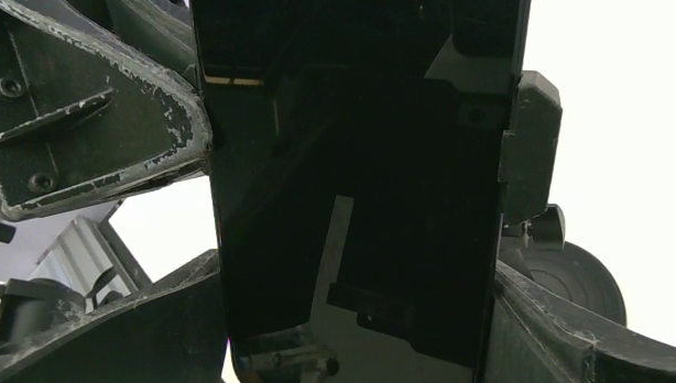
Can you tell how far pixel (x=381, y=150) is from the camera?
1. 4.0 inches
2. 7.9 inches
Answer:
1.
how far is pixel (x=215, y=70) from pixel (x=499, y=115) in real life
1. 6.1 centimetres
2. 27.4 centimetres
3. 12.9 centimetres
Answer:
1.
